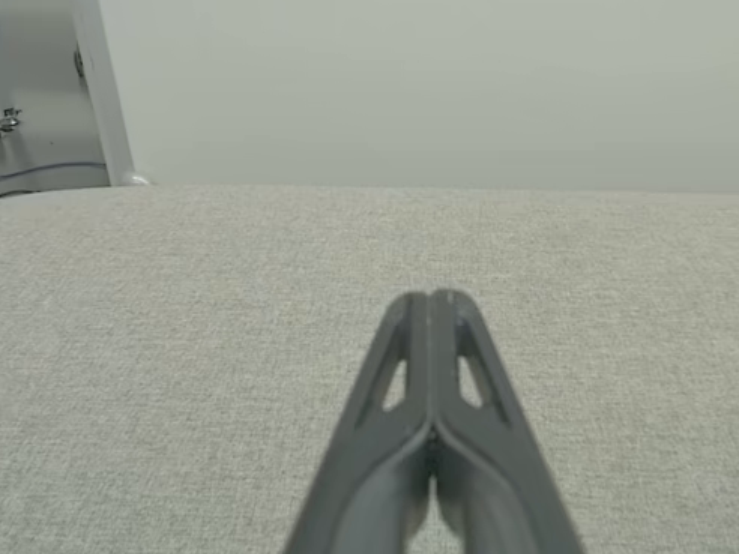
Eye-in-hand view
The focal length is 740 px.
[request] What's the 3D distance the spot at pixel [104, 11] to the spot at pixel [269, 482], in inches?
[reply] 22.5 in
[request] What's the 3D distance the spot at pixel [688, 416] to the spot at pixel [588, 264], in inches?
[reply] 4.5 in
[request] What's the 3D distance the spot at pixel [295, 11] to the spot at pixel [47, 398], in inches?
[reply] 17.9 in
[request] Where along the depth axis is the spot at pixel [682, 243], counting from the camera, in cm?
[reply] 39.4 cm
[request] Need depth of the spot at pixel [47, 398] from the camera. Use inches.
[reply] 12.2 in
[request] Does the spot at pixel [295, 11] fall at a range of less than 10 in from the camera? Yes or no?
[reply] No
